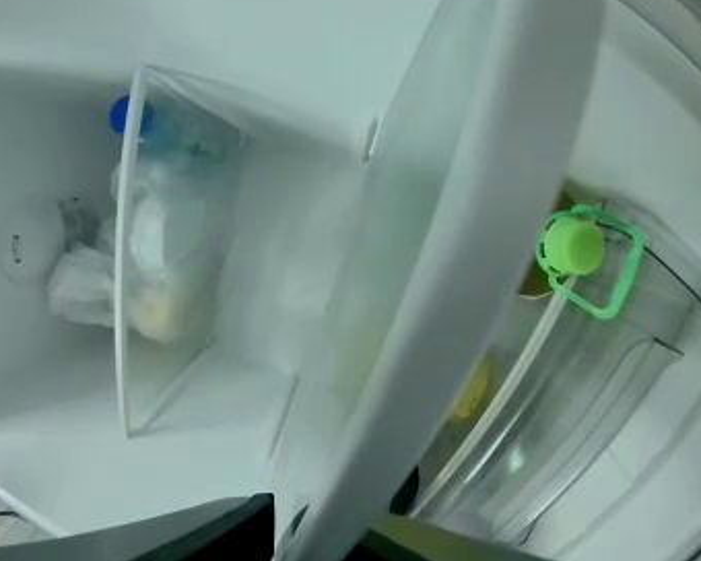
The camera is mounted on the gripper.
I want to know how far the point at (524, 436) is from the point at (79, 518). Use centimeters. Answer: The segment joining the point at (524, 436) and the point at (79, 518) has a length of 46.9 centimeters.
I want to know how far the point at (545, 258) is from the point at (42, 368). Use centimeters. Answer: The segment joining the point at (545, 258) and the point at (42, 368) has a length of 61.3 centimeters.
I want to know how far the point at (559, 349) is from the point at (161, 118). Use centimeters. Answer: The segment joining the point at (559, 349) and the point at (161, 118) has a length of 43.6 centimeters.
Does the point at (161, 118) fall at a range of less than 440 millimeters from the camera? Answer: yes
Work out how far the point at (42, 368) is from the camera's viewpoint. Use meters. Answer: From the lens, the point at (42, 368) is about 0.322 meters away.
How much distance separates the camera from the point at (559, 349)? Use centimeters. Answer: The distance between the lens and the point at (559, 349) is 26.7 centimeters.
